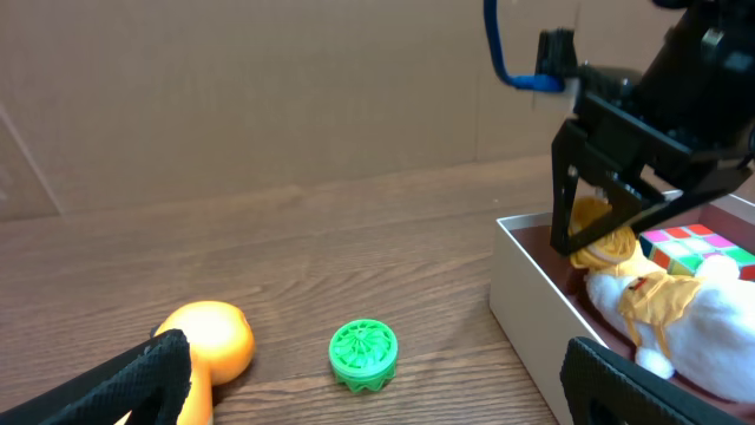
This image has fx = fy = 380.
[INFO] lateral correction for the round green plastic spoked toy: left
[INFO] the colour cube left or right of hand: right
